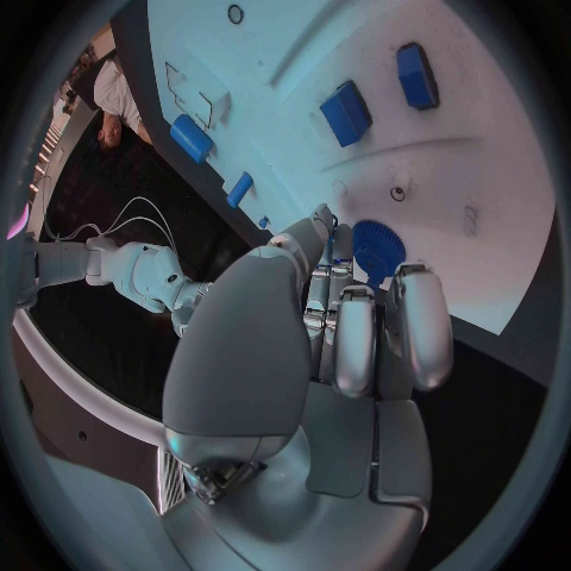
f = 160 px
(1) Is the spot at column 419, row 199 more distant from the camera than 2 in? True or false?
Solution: true
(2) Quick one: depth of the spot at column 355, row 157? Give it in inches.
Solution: 3.4 in
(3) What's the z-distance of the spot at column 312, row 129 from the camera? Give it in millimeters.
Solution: 87 mm
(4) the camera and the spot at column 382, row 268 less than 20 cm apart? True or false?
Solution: true
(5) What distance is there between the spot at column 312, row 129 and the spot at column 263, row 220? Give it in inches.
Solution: 6.4 in
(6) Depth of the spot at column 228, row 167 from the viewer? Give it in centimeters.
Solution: 20.4 cm
